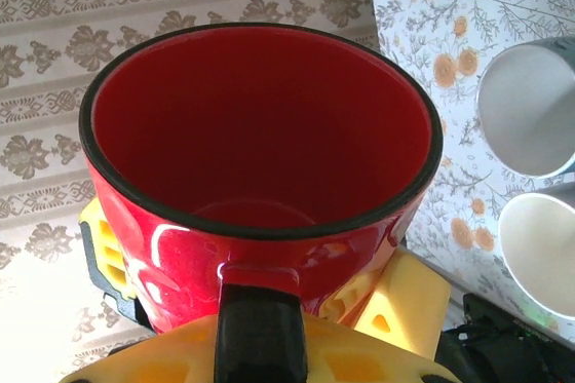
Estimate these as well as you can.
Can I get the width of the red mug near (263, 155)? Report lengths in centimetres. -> approximately 8.1 centimetres
